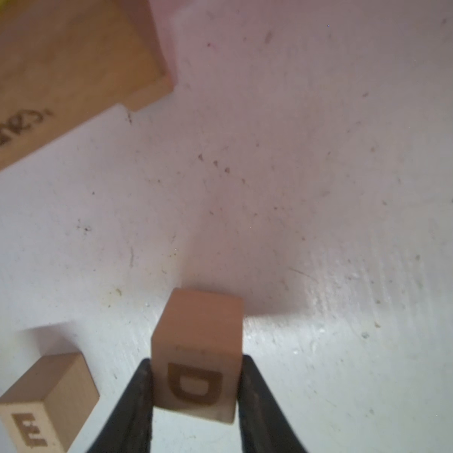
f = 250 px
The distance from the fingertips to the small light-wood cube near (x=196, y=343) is 1.9 centimetres.
